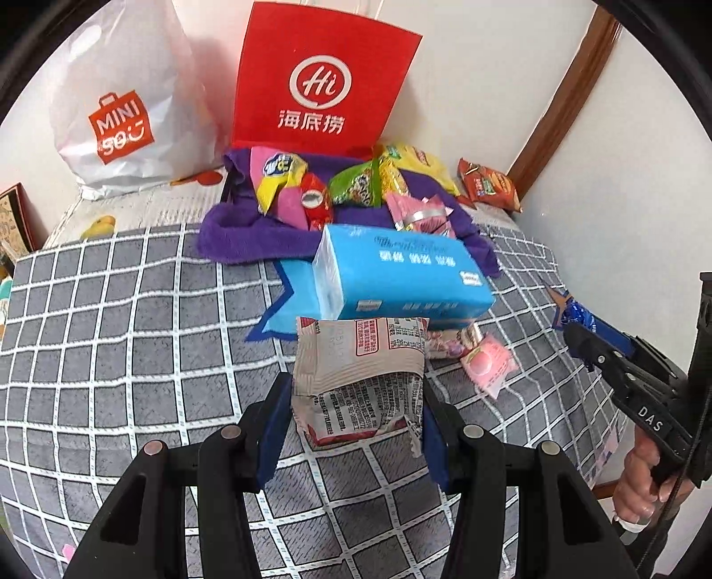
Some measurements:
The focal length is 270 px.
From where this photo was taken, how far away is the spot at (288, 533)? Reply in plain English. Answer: The spot at (288, 533) sits about 5.0 inches away.
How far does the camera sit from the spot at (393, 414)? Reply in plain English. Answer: It's 4.2 inches away.
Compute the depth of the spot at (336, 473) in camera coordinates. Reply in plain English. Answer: I'd estimate 6.2 inches.
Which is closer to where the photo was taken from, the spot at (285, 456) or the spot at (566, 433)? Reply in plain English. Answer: Should be the spot at (285, 456).
